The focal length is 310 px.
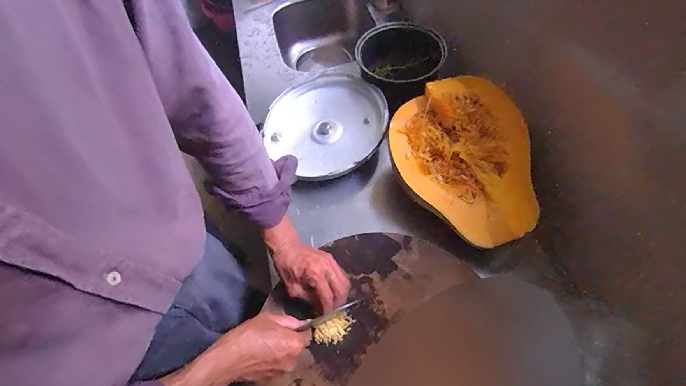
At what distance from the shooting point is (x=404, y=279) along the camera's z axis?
519 mm

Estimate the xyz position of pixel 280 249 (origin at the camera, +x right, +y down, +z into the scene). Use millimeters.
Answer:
(-95, 86, 471)

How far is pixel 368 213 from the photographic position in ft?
1.984

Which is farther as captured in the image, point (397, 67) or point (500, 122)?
point (397, 67)

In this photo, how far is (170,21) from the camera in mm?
272

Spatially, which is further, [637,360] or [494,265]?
[494,265]

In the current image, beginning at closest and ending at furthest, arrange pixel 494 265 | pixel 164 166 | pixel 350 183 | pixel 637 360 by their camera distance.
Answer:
1. pixel 164 166
2. pixel 637 360
3. pixel 494 265
4. pixel 350 183

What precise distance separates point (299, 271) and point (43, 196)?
316mm

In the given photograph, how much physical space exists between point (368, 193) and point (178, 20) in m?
0.430

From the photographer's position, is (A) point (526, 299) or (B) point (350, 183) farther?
(B) point (350, 183)

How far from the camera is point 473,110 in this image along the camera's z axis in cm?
53.9

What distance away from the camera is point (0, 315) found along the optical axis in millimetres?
171

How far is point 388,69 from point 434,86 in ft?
0.679

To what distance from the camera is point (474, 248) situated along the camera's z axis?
0.507 metres

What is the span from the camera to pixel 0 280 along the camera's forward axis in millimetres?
167

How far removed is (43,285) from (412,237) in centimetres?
48.0

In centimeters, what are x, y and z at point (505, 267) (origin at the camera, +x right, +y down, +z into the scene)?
(25.5, 11.7, 48.0)

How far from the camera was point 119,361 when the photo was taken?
25.1cm

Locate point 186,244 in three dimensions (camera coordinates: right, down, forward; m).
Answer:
(-0.163, 0.054, 0.319)

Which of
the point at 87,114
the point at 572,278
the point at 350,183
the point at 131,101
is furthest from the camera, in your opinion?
the point at 350,183

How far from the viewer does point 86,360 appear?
0.743 ft

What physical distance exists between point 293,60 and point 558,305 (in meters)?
1.046

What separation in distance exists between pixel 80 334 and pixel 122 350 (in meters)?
0.043
